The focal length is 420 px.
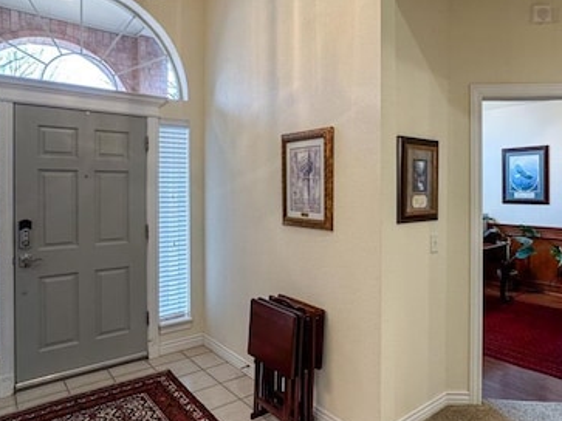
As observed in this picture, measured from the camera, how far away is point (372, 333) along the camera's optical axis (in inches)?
87.0

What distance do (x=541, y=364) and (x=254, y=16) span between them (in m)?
3.53

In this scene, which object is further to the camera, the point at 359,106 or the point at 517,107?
the point at 517,107

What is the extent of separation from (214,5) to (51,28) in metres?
1.26

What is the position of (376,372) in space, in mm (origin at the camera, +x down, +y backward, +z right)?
(844, -2190, 517)

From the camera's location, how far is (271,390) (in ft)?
8.66

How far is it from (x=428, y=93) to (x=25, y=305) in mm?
3068

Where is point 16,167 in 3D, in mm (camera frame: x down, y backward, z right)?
(-301, -3008, -1788)

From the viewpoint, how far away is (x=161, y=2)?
350 cm

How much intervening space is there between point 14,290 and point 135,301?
2.72 feet

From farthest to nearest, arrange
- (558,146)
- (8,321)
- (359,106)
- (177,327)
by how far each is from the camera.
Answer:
1. (558,146)
2. (177,327)
3. (8,321)
4. (359,106)

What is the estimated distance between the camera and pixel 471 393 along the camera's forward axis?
2688 millimetres

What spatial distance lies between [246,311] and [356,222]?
140 centimetres

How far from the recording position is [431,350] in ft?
8.48

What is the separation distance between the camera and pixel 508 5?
2545mm

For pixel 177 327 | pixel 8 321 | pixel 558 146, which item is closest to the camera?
pixel 8 321

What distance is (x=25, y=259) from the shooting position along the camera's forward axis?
3073 mm

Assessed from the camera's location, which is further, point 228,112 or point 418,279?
point 228,112

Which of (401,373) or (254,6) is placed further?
(254,6)

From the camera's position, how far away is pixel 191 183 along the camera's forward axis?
3.77 meters

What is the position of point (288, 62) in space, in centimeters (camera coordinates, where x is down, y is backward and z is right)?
(-98, -272, 7)

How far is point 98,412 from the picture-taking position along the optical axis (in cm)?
273

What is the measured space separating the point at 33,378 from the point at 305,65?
9.40ft
